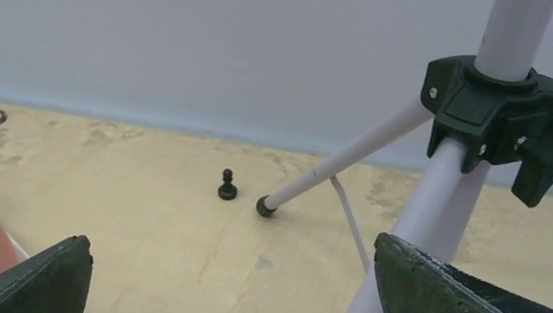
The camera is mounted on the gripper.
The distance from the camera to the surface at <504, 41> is 18.6 centimetres.
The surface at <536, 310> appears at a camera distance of 9.2 centimetres.
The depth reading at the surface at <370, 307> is 18.7 centimetres.
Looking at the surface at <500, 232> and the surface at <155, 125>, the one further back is the surface at <155, 125>.
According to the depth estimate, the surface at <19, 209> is 48.8 centimetres from the camera.
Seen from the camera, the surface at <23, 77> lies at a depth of 66.3 centimetres.
